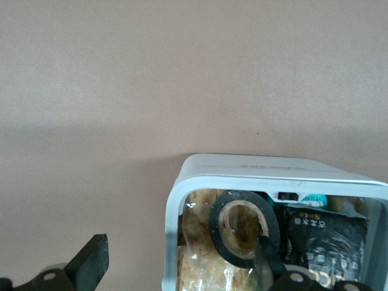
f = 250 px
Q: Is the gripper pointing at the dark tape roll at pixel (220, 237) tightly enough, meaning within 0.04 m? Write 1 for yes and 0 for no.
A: 1
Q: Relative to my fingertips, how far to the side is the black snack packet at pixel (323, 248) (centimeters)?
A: 9.3 right
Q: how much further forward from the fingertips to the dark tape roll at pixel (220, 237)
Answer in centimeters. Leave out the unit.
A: 1.0
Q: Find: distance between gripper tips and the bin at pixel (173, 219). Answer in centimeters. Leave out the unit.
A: 2.8
